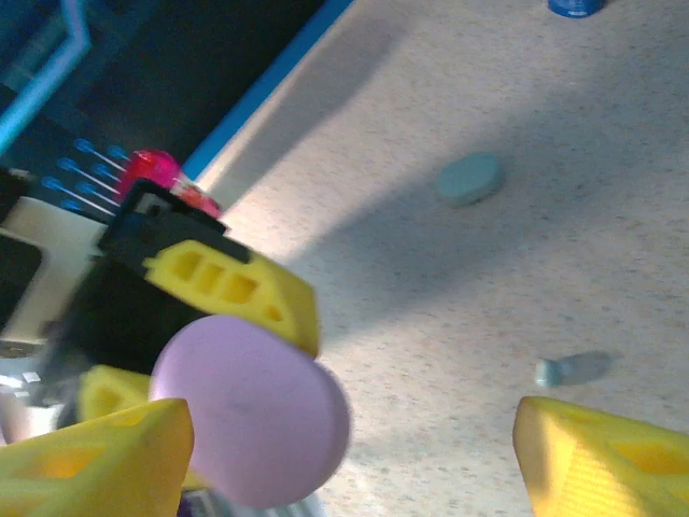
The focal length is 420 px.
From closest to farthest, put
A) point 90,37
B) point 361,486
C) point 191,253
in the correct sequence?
point 191,253 < point 361,486 < point 90,37

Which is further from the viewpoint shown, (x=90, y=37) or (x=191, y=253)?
(x=90, y=37)

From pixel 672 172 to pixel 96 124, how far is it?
68.3 centimetres

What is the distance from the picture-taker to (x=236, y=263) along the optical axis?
14.0 centimetres

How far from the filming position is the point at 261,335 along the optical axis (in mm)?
122

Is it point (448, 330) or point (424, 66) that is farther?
point (424, 66)

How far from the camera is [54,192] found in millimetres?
616

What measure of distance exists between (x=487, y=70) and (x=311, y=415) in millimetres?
460

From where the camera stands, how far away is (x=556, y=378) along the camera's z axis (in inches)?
11.98

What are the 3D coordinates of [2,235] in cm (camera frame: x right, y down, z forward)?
(-10.1, -0.8, 12.3)

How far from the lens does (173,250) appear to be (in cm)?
14.7

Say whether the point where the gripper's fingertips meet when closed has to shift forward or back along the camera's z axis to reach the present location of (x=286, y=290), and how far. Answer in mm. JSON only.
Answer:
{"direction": "forward", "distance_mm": 45}

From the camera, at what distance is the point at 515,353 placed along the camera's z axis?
13.18 inches

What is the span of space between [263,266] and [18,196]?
0.262ft

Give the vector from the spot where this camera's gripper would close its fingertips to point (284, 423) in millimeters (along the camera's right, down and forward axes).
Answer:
(-18, 8, 18)

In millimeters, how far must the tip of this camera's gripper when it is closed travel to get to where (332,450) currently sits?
20

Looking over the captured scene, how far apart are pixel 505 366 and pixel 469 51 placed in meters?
0.358

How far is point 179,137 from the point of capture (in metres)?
0.677

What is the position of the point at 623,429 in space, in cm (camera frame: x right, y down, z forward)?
(4.8, 2.9, 7.3)

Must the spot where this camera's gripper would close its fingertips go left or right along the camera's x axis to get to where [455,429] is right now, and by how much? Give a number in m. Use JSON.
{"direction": "right", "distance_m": 0.086}

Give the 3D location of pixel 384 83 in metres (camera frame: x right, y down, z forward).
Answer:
(0.049, -0.226, 0.530)

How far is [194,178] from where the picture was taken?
0.668 meters

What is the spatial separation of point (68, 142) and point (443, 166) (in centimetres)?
52.2

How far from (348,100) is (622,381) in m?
0.437

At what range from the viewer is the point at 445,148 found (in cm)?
44.6

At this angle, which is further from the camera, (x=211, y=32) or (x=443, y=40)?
(x=211, y=32)

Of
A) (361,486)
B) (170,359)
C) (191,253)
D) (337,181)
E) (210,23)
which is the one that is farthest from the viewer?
(210,23)
